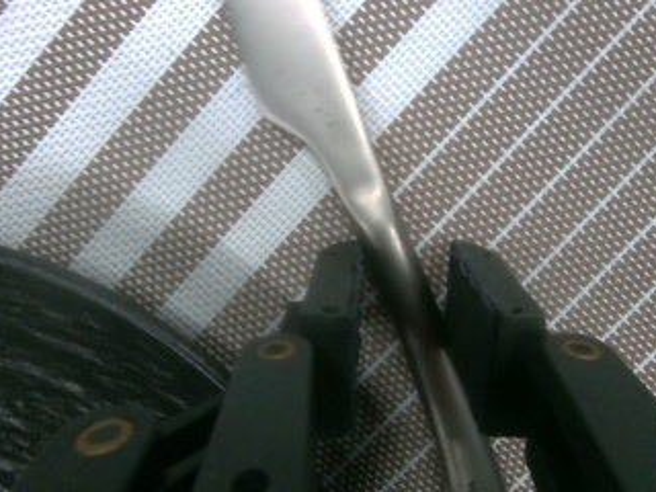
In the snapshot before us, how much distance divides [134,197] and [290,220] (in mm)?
38

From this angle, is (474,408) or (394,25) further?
(394,25)

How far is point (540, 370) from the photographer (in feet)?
0.213

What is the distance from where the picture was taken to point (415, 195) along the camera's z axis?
108mm

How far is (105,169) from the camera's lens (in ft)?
0.363

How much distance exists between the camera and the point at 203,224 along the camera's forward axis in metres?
0.112

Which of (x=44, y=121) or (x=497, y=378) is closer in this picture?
(x=497, y=378)

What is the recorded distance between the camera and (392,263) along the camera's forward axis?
0.290 feet

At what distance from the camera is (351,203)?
0.342ft

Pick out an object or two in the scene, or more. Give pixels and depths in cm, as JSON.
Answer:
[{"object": "knife", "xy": [341, 154], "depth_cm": 10.4}, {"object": "striped placemat", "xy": [597, 154], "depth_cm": 10.5}, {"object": "black plate", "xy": [23, 347], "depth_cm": 9.7}]

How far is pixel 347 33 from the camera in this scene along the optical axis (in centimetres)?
10.3

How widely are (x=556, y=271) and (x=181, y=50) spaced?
0.348ft

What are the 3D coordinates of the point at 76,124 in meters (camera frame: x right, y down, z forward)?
(-0.059, -0.029, 0.109)

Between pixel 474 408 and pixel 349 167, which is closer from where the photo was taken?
pixel 474 408

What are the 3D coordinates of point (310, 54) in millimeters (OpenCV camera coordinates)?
(-4, -43, 101)

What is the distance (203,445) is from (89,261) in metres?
0.069

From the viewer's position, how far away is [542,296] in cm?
11.1

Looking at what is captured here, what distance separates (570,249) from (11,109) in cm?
13.9
